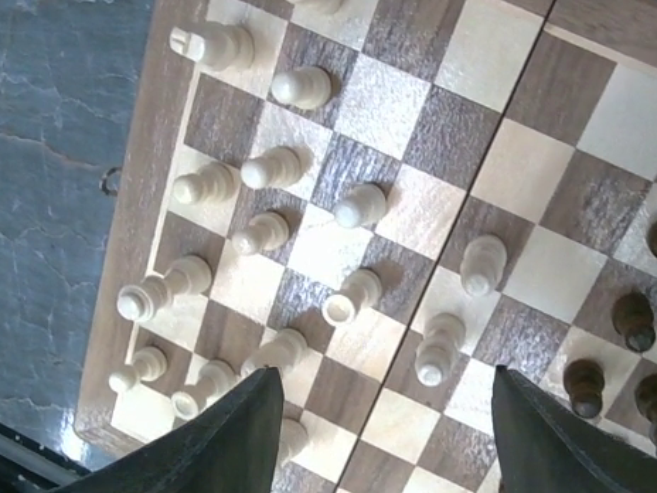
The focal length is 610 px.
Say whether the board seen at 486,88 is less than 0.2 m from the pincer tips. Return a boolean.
true
